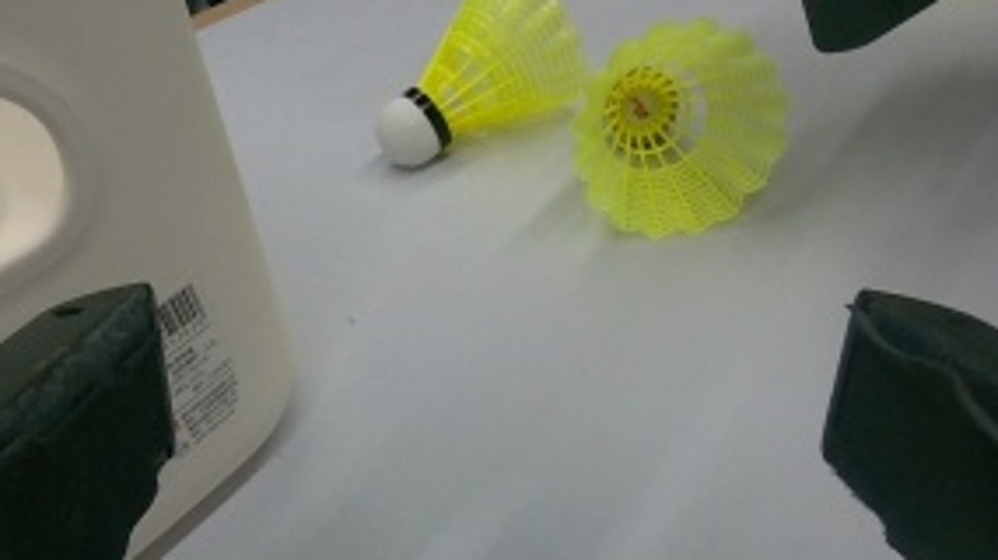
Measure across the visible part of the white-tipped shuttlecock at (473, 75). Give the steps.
Real span ≈ 4.7 cm
Edges: (435, 49), (533, 116)
Span in the image = √((533 − 435)² + (116 − 49)²) = 119 px
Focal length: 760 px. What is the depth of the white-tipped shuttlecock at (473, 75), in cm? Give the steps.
Depth = focal length × real span ÷ span in the image = 760 × 4.7 ÷ 119 = 30.0 cm
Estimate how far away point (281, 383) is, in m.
0.196
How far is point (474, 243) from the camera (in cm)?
26.0
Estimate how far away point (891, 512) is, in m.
0.085
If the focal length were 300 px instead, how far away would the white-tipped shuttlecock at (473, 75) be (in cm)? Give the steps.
Depth = focal length × real span ÷ span in the image = 300 × 4.7 ÷ 119 = 11.8 cm
